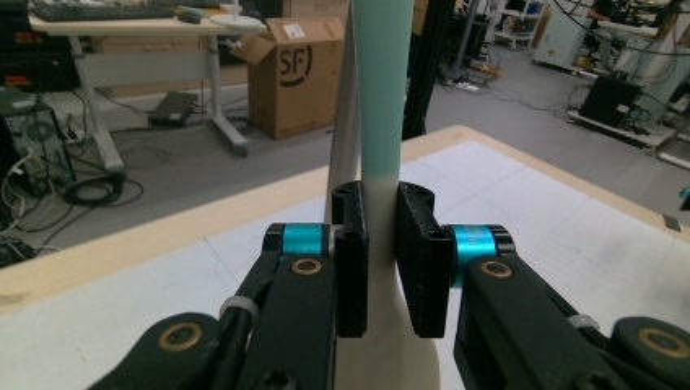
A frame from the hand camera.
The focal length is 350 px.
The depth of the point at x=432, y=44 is 1.48 metres.
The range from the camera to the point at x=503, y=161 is 0.73 metres.
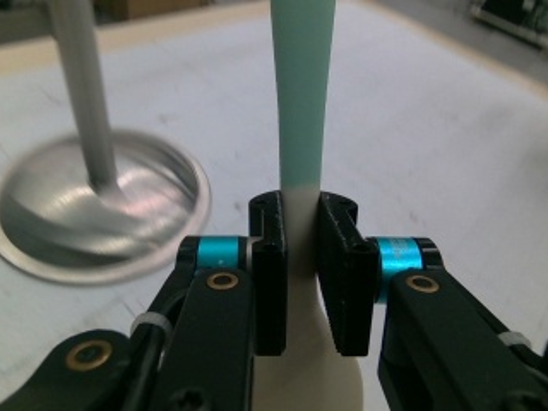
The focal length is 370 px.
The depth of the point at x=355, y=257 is 0.08 metres.
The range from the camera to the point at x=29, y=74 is 0.34 metres.
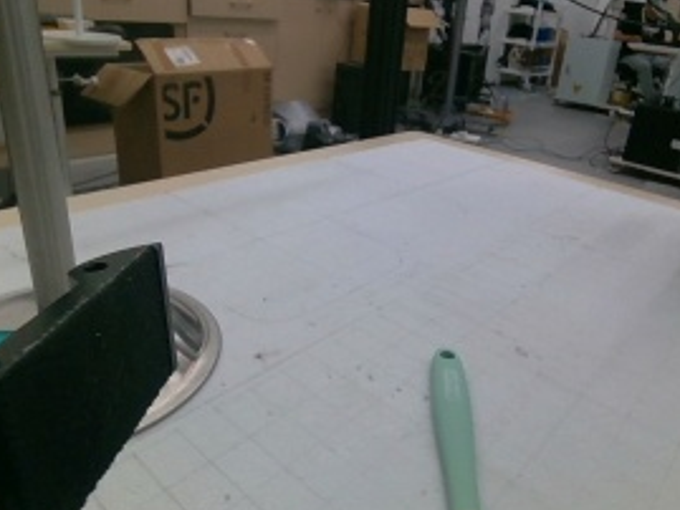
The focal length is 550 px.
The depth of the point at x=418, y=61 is 3.41 metres.
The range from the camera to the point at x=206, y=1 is 2.84 metres.
